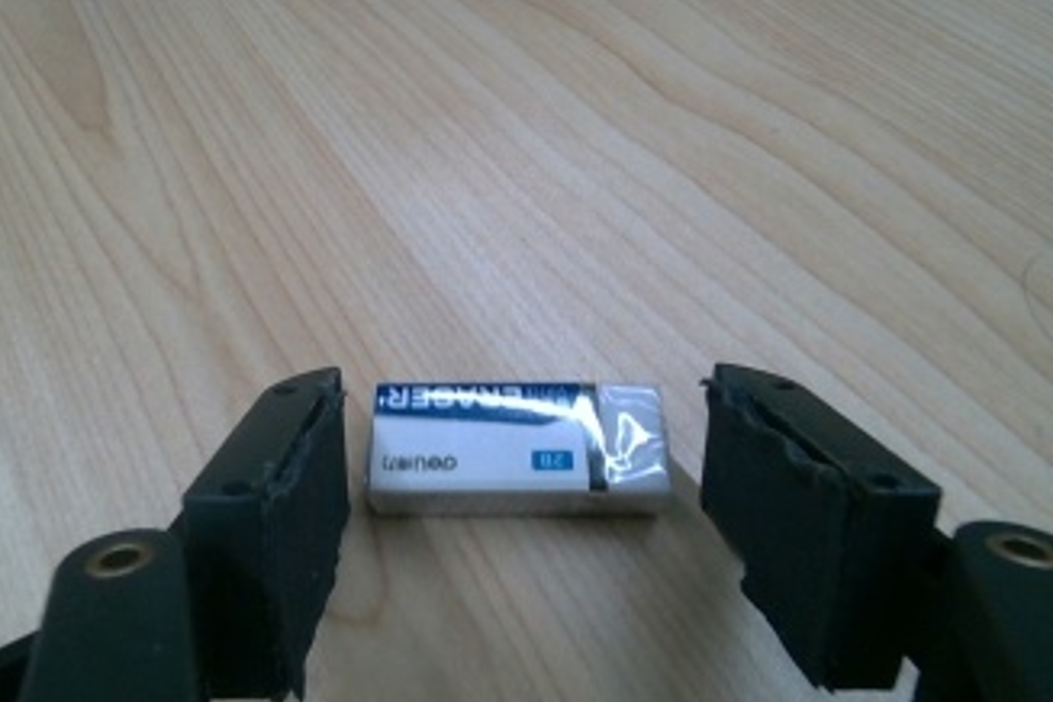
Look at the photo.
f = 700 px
For the eraser, the width is 0.8 inches.
Judging from the image, the eraser is about 1.6 inches long.
